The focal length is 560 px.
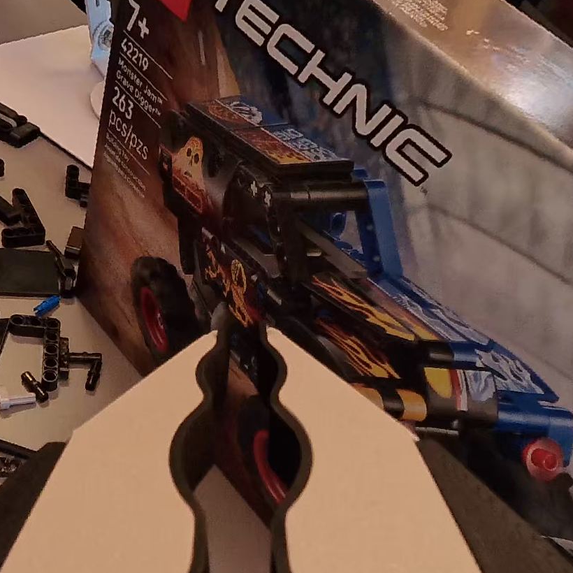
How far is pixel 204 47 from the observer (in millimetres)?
191

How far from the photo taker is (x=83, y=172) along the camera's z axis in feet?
1.23

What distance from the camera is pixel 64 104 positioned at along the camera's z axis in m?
0.41

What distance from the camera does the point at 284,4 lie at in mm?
169

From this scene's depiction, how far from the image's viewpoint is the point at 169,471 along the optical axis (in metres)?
0.08
